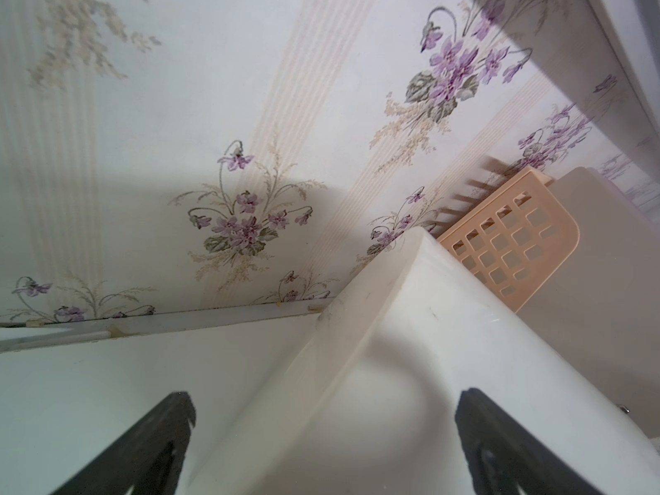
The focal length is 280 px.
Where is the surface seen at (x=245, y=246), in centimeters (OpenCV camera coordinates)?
(-8.7, -0.1, 28.6)

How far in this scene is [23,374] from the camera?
0.720 feet

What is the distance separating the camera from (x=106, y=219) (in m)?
0.20

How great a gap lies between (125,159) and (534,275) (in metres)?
0.36

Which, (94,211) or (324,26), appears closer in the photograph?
(324,26)

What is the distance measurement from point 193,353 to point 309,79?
0.873 feet

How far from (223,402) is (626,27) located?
399 millimetres

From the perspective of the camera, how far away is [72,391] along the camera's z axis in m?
0.23

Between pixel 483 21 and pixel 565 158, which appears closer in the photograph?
pixel 483 21

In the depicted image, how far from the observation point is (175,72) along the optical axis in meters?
0.15

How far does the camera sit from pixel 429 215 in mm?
378

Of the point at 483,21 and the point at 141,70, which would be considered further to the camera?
the point at 483,21

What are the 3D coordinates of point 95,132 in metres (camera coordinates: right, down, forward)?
(-0.135, -0.062, 0.159)

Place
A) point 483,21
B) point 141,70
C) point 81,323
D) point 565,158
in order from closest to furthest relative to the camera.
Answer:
point 141,70 → point 483,21 → point 81,323 → point 565,158

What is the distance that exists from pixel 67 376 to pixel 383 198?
327 millimetres

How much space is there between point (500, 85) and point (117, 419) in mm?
420

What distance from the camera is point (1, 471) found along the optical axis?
0.19 meters

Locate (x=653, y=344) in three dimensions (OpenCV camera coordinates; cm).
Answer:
(30.3, 8.5, 26.7)

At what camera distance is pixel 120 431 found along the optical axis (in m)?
0.23

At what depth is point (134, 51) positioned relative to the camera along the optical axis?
13.8 cm

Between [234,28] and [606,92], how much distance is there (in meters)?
0.38

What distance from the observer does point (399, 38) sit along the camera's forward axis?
0.18 m

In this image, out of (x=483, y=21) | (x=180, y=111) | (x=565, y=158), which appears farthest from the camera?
(x=565, y=158)
